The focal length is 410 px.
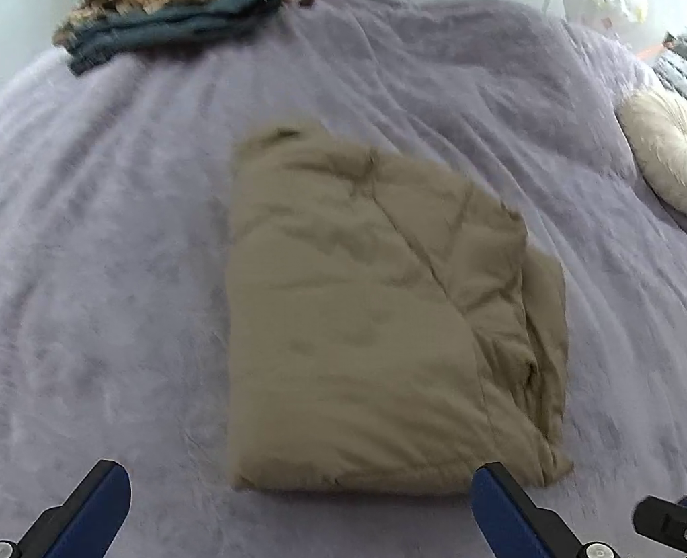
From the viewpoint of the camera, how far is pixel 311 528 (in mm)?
291

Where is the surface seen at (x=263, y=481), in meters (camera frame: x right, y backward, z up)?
(-0.053, -0.256, -0.136)

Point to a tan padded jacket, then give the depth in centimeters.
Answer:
(378, 329), 28.8 centimeters

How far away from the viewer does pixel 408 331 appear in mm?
290

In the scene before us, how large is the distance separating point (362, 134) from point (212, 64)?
339 mm

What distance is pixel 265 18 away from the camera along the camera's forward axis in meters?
0.755

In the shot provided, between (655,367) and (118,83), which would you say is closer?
(655,367)

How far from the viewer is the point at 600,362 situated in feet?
1.483

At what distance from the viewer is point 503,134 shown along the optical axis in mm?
690

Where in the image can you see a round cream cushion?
(685, 163)

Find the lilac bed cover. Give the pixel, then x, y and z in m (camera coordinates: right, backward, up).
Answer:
(41, 316), at (-0.320, -0.359, -0.028)

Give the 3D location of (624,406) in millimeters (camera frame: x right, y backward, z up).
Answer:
(359, -419, -140)

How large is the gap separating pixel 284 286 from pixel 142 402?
17.2 cm

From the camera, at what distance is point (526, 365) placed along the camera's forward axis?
1.005 feet

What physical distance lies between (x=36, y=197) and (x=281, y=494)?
48.8 centimetres

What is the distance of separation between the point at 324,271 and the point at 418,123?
1.569 ft

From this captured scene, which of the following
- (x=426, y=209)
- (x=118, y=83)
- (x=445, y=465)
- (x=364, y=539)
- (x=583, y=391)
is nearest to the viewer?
(x=445, y=465)

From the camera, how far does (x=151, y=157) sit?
52.3 cm

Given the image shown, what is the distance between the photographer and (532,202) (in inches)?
24.20

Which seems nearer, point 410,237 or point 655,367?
point 410,237
